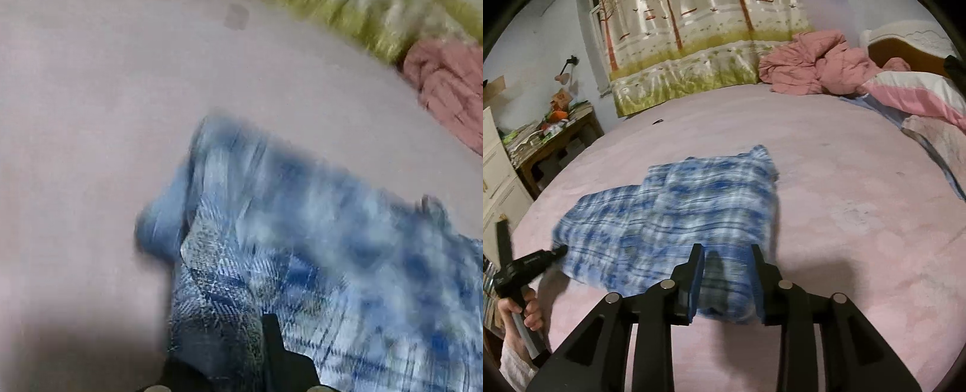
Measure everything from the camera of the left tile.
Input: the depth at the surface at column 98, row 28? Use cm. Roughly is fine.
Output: 42 cm.
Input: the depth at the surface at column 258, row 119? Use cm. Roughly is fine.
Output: 38 cm.
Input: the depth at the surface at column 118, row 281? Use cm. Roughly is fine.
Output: 17 cm.
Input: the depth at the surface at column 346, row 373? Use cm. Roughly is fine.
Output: 15 cm.
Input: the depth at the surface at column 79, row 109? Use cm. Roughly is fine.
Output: 27 cm.
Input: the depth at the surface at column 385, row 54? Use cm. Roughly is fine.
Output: 117 cm.
